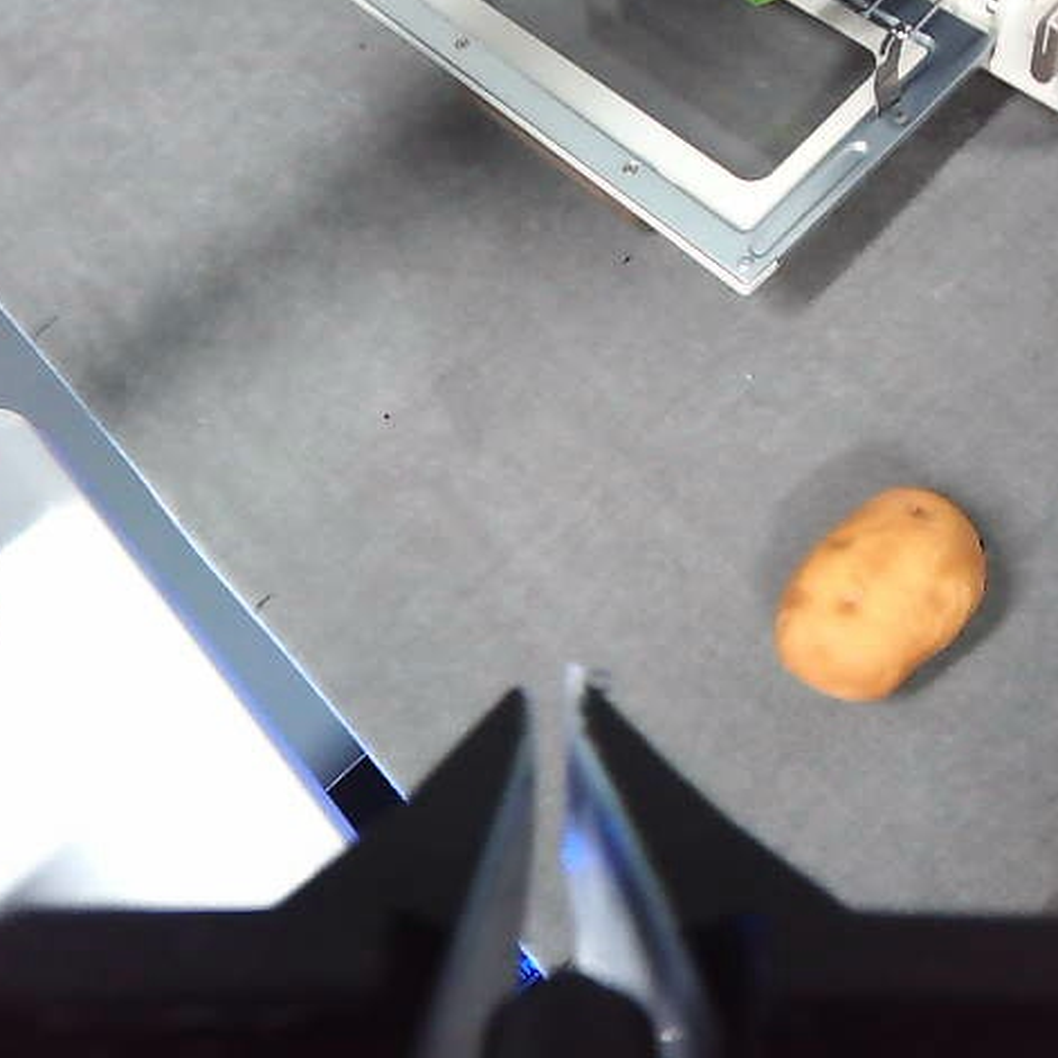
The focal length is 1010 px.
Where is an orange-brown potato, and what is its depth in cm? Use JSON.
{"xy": [886, 591], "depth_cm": 37.9}
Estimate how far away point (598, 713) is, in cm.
12.2
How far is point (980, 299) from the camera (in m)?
0.466
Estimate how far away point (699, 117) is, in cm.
52.8
